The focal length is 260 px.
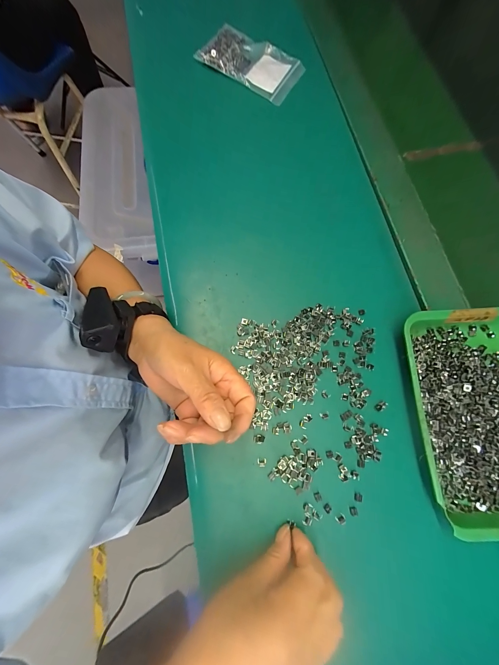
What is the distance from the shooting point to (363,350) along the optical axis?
292mm

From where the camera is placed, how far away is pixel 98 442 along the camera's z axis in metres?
0.233

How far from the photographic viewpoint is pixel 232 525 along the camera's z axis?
9.27 inches

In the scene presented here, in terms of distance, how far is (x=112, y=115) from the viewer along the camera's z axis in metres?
0.854

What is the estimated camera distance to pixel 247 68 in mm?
390

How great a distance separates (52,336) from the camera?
0.684 feet

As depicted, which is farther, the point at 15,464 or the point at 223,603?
the point at 223,603

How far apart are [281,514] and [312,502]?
3.2cm

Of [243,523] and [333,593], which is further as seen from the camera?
[243,523]

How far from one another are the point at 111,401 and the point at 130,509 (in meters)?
0.222

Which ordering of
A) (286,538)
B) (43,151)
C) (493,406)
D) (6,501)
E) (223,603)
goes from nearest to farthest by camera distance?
(6,501) < (223,603) < (286,538) < (493,406) < (43,151)

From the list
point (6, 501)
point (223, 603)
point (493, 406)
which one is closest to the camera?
point (6, 501)

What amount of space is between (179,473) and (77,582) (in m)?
0.675

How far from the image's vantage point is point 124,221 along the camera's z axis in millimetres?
753

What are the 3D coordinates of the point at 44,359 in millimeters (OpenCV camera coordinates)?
(-159, 21, 198)

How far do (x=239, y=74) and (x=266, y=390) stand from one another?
0.481 metres

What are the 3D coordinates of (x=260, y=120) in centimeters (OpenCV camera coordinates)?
(1.9, -37.9, 45.6)

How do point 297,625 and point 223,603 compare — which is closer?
point 297,625

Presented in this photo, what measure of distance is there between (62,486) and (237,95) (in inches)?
23.28

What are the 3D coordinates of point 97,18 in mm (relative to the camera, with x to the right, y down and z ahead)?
(-513, -1062, 865)

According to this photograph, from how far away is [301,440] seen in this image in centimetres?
26.3

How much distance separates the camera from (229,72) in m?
0.395

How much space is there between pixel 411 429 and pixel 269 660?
213mm
